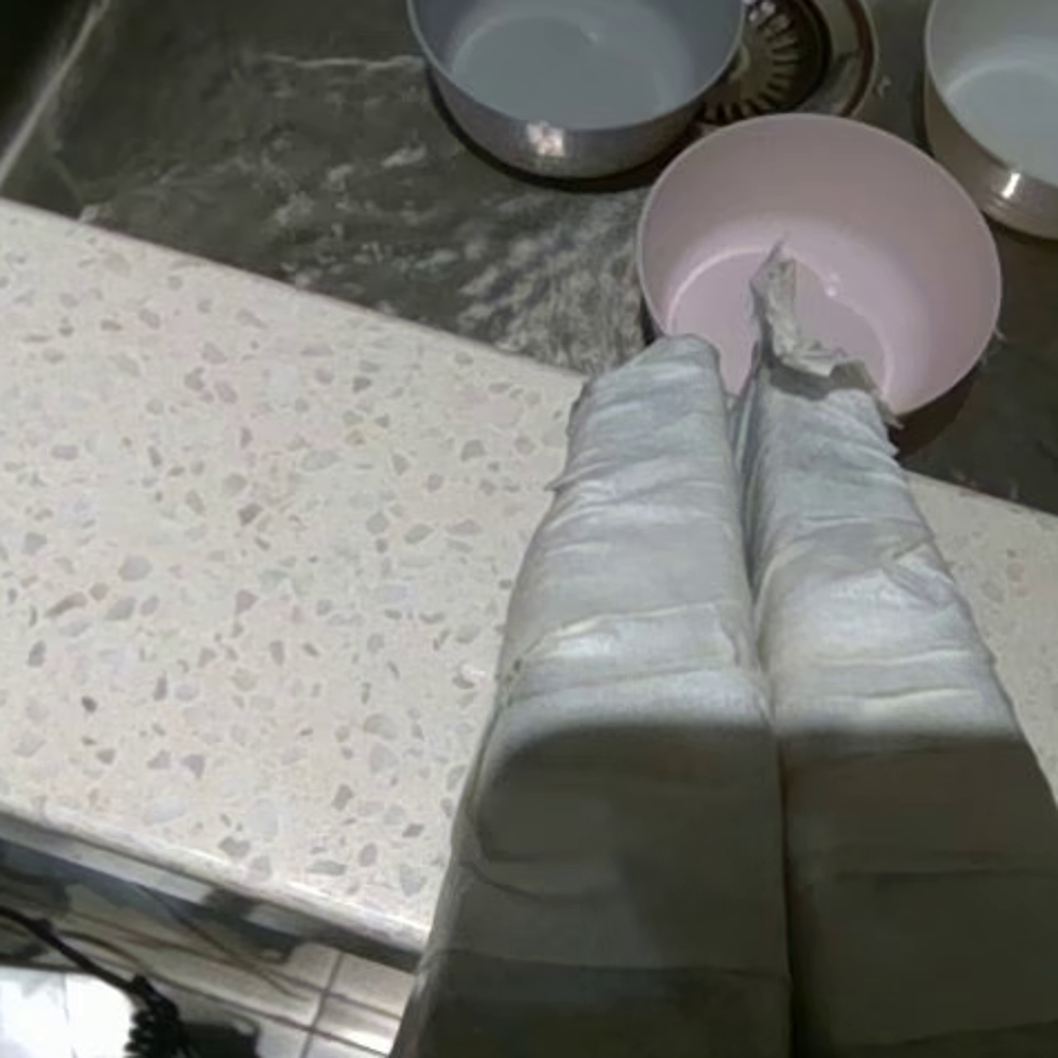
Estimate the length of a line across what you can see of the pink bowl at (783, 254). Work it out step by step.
True span ≈ 12.9 cm
Opposite edges: (638, 237), (1000, 281)
Span in pixels = sqrt((1000 - 638)^2 + (281 - 237)^2) = 365 px
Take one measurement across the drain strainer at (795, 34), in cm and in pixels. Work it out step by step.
True span ≈ 5.2 cm
Opposite edges: (742, 28), (872, 44)
Span in pixels = sqrt((872 - 742)^2 + (44 - 28)^2) = 131 px
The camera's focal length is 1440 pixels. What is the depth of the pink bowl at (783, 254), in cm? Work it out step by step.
Depth = focal length * true span / span in pixels = 1440 * 12.9 / 365 = 50.9 cm
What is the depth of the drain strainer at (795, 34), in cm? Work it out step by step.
Depth = focal length * true span / span in pixels = 1440 * 5.2 / 131 = 57.2 cm
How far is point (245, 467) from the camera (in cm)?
23.5
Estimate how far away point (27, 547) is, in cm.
22.6
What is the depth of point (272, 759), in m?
0.21
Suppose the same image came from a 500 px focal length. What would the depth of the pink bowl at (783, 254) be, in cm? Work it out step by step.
Depth = focal length * true span / span in pixels = 500 * 12.9 / 365 = 17.7 cm
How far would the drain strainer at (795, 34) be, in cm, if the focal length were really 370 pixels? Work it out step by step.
Depth = focal length * true span / span in pixels = 370 * 5.2 / 131 = 14.7 cm
